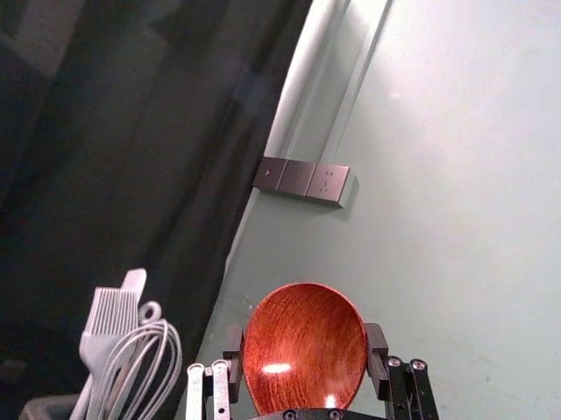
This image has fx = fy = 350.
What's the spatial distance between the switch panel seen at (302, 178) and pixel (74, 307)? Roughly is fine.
0.58 m.

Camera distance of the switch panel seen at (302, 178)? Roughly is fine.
0.82 m.

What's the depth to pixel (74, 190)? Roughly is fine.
0.70 m.

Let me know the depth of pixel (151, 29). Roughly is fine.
0.74 m.

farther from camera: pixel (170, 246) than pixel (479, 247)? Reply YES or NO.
YES.

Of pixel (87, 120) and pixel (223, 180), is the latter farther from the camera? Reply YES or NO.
YES.

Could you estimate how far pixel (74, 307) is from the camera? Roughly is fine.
0.73 m.

